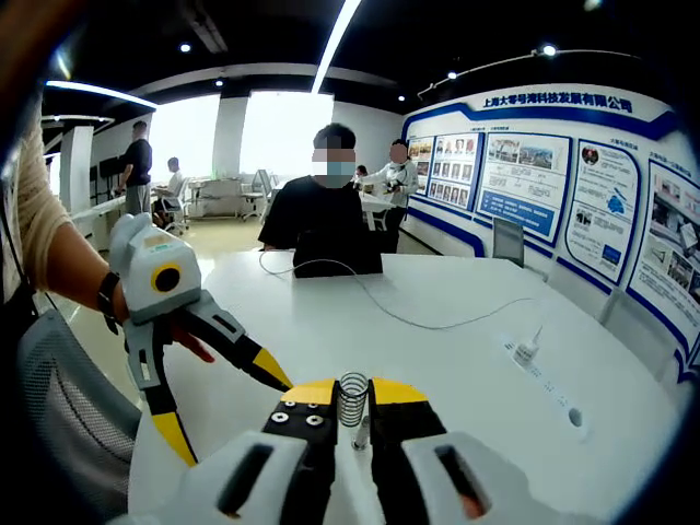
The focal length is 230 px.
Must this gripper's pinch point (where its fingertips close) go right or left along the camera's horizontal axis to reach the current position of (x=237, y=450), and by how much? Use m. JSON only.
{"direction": "left", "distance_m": 0.037}

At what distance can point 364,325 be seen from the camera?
15.45 inches

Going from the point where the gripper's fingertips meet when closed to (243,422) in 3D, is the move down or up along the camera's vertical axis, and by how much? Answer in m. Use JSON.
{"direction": "down", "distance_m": 0.104}

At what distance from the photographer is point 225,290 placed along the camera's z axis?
16.81 inches

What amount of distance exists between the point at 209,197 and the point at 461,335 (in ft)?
15.40

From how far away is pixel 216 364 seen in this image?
0.833ft

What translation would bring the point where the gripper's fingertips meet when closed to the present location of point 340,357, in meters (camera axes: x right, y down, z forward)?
(-0.024, 0.062, 0.189)

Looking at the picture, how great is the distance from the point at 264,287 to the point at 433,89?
4.27 m

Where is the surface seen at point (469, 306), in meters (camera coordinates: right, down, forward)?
(0.271, 0.085, 0.490)

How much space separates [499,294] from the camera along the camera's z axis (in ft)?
1.87

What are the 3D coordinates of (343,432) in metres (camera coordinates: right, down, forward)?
(-0.011, 0.174, 0.204)

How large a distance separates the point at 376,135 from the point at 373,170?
30.14 inches

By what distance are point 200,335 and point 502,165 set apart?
2811 millimetres

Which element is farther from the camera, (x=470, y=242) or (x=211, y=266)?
(x=470, y=242)

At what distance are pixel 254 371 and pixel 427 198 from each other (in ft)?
12.50

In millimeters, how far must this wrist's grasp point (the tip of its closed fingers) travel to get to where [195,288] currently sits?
159

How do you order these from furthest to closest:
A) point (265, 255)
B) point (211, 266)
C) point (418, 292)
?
point (211, 266) > point (265, 255) > point (418, 292)

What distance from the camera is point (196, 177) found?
11.395ft

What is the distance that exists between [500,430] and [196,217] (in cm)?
503.7

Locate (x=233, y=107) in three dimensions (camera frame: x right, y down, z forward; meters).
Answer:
(-2.319, -3.131, 3.149)

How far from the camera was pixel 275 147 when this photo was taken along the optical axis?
3726 millimetres

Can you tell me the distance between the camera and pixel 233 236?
10.128ft

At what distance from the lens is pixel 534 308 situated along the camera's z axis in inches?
20.11

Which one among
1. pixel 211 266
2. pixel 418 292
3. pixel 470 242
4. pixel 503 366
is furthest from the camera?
pixel 470 242

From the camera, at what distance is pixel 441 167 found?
308.6 centimetres

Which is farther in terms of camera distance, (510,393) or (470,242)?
(470,242)

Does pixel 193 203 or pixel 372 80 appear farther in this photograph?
pixel 193 203
